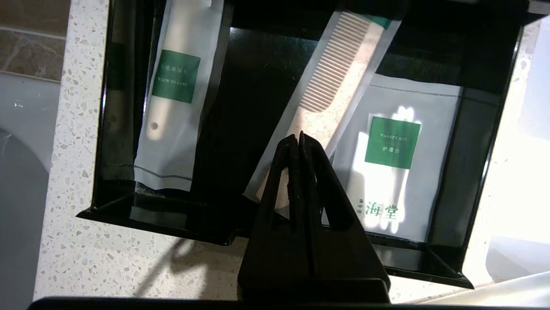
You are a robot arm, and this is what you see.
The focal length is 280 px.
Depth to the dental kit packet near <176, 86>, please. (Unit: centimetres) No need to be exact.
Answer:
Approximately 17 centimetres.
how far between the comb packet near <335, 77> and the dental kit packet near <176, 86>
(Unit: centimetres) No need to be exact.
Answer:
Approximately 10 centimetres.
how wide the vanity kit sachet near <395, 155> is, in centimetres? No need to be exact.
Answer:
Approximately 6 centimetres.
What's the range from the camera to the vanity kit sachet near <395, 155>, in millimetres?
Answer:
Approximately 172 millimetres.
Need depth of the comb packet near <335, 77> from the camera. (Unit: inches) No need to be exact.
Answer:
Approximately 7 inches.
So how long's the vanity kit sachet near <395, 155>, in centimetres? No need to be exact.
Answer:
Approximately 10 centimetres.
